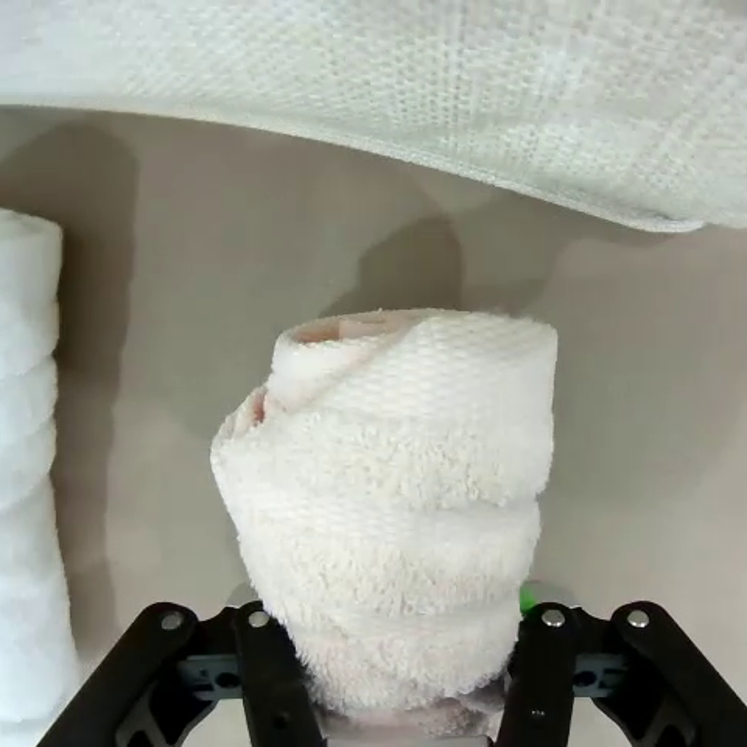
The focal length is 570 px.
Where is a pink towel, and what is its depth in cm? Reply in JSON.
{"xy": [389, 467], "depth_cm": 9.1}
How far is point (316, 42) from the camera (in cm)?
6.2
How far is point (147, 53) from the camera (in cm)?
6.7
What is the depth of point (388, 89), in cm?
7.2
